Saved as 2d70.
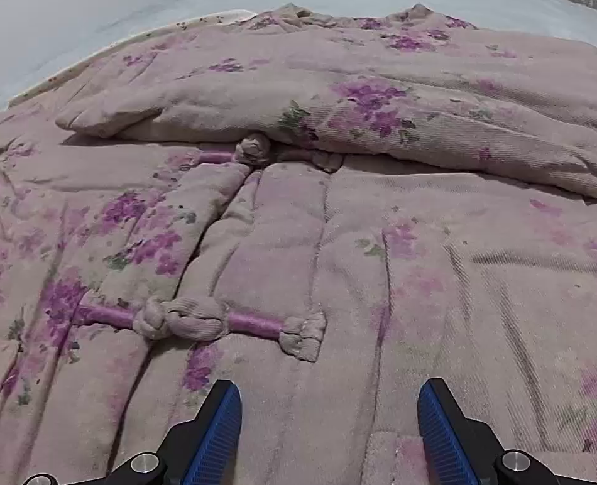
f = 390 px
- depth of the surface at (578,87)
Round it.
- 19 centimetres
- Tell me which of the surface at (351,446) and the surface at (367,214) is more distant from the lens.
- the surface at (367,214)
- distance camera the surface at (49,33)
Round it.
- 121 centimetres
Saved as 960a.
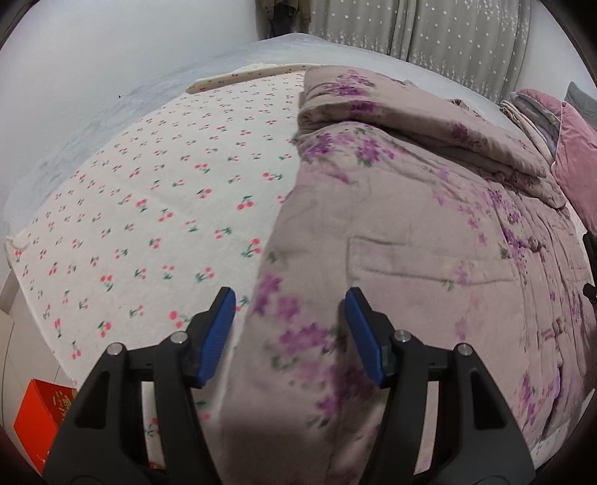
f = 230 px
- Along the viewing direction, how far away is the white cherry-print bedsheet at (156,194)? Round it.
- 21 centimetres
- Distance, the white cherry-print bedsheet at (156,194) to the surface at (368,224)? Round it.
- 21 centimetres
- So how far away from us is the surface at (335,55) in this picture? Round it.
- 72 centimetres
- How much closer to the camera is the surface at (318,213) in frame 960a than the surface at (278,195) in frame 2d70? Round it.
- 3 centimetres
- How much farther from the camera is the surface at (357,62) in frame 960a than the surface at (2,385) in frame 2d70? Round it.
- 53 centimetres
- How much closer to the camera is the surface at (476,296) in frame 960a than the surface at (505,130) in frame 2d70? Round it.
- 5 centimetres
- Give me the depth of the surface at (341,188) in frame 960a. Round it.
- 17 centimetres
